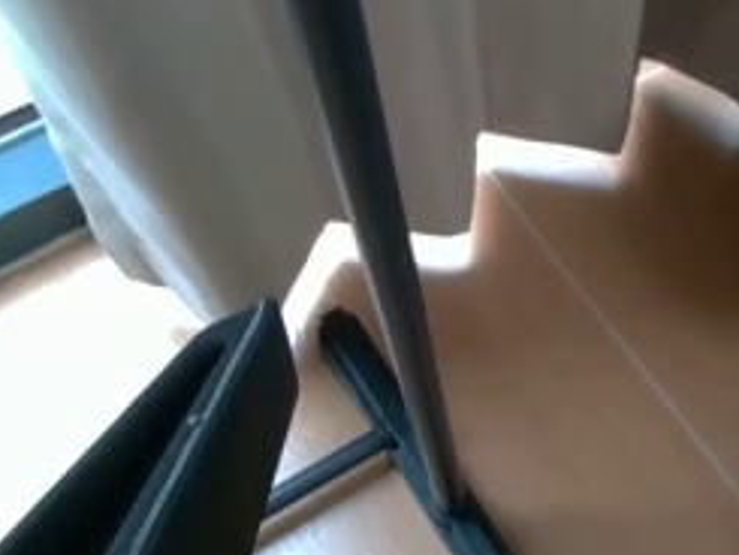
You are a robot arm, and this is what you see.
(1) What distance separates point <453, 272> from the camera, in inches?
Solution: 36.2
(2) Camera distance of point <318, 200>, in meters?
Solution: 0.878
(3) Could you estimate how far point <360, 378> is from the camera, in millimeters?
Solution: 846
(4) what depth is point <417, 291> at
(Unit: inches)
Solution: 18.5
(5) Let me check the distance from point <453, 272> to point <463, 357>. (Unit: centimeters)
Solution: 8.9
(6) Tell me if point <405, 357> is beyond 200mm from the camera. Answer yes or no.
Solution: yes
